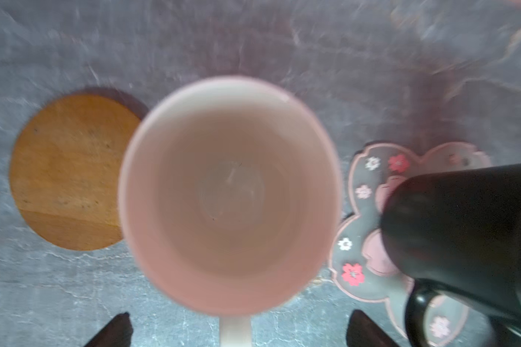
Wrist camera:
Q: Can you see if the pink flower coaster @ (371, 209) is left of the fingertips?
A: No.
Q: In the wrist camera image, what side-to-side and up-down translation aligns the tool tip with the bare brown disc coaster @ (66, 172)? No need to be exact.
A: Left 13 cm / up 1 cm.
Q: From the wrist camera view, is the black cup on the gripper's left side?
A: No.
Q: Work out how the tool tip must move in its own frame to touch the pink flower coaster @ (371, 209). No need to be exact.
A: Right 11 cm / down 2 cm / forward 11 cm.
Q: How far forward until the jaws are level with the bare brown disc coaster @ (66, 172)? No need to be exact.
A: 11 cm.
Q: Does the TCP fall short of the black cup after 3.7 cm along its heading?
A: No.
